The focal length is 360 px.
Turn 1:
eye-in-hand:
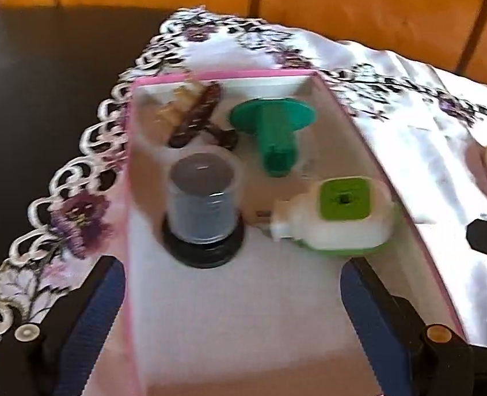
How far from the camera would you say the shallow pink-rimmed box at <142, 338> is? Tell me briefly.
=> The depth is 0.193 m.
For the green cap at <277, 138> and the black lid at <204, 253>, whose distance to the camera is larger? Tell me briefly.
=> The green cap, it's more distant.
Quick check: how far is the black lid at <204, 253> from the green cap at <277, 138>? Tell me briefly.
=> Looks like 0.106 m.
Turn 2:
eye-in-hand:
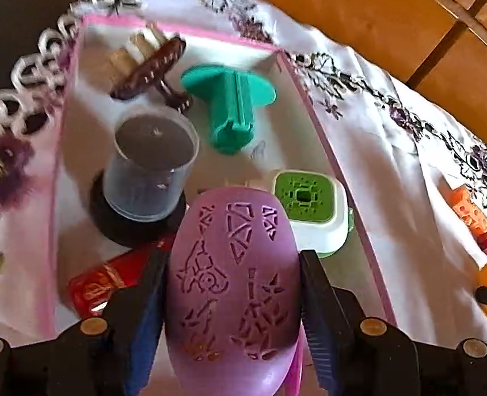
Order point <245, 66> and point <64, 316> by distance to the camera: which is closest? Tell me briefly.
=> I'd say point <64, 316>.
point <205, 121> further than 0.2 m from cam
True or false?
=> True.
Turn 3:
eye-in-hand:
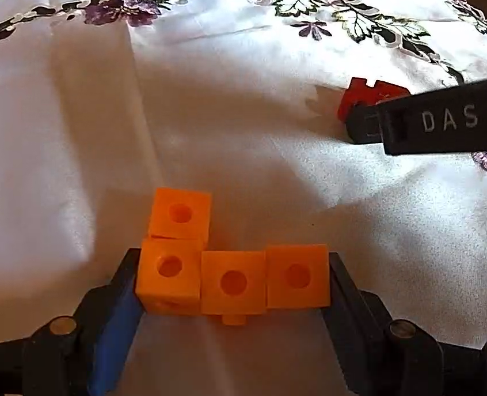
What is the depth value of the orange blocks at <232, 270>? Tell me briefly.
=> The camera is 0.107 m from the orange blocks at <232, 270>.
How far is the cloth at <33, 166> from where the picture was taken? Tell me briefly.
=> Roughly 0.141 m from the viewpoint.
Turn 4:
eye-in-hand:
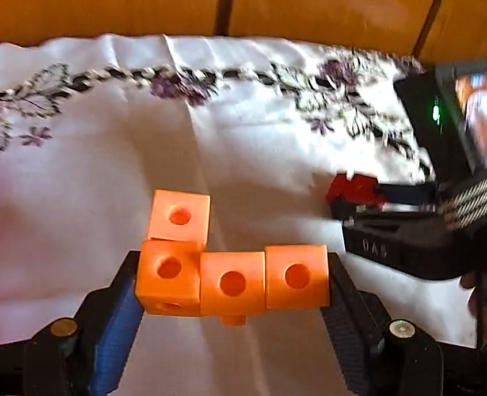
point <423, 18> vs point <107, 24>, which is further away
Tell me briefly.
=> The more distant is point <423, 18>.
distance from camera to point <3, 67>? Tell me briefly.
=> I'd estimate 0.310 m.
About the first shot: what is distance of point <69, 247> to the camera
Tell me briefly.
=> Somewhere near 0.228 m.
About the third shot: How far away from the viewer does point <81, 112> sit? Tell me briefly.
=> Its depth is about 0.164 m.
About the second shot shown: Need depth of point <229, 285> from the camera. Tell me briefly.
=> Around 0.098 m.
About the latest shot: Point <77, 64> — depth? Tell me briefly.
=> Close to 0.331 m.
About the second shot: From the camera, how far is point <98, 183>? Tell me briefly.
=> Roughly 0.191 m.
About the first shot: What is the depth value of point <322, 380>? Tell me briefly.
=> I'd say 0.187 m.
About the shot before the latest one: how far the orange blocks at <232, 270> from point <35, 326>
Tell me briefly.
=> Roughly 0.072 m.
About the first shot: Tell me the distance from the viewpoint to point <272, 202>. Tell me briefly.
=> Maybe 0.270 m.
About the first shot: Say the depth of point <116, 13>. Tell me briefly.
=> Roughly 0.498 m from the viewpoint.
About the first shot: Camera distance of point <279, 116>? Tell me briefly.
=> Roughly 0.280 m from the viewpoint.
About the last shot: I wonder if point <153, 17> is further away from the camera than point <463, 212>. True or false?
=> True.
